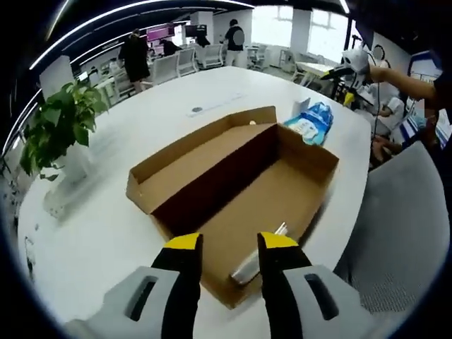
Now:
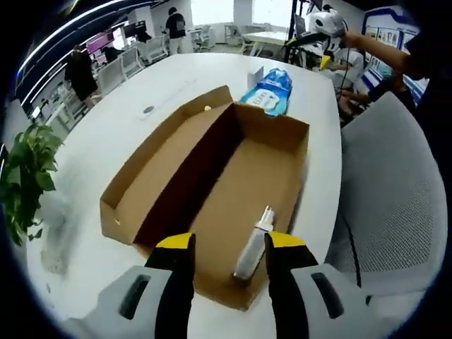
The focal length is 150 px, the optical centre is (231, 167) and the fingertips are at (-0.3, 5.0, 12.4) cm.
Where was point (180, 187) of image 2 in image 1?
[210, 183]
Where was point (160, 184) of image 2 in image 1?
[191, 176]
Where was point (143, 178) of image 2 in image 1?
[178, 166]
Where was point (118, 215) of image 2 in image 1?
[142, 189]
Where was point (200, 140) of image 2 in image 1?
[239, 148]
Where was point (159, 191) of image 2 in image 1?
[188, 181]
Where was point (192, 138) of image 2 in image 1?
[232, 144]
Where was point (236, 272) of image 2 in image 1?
[234, 275]
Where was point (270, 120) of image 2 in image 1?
[306, 147]
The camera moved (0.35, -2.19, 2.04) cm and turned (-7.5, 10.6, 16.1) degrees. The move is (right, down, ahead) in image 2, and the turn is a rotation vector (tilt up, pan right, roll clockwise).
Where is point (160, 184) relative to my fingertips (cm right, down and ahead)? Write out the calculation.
Match in image 1: (191, 176)
Lens distortion: too large to triangulate
Depth ≈ 18.4 cm
Right of the camera ≈ -9.5 cm
Down from the camera ≈ 2.3 cm
From the fingertips = (right, down, depth) - fingertips = (-9.5, 2.3, 18.4) - (-0.3, 5.0, 12.4) = (-9.2, -2.7, 6.0) cm
Between the fingers? no
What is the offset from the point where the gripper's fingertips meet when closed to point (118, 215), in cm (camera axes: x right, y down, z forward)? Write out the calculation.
Match in image 1: (142, 189)
Lens distortion: too large to triangulate
Depth ≈ 19.9 cm
Right of the camera ≈ -20.1 cm
Down from the camera ≈ 8.4 cm
From the fingertips = (right, down, depth) - fingertips = (-20.1, 8.4, 19.9) - (-0.3, 5.0, 12.4) = (-19.8, 3.4, 7.5) cm
Between the fingers? no
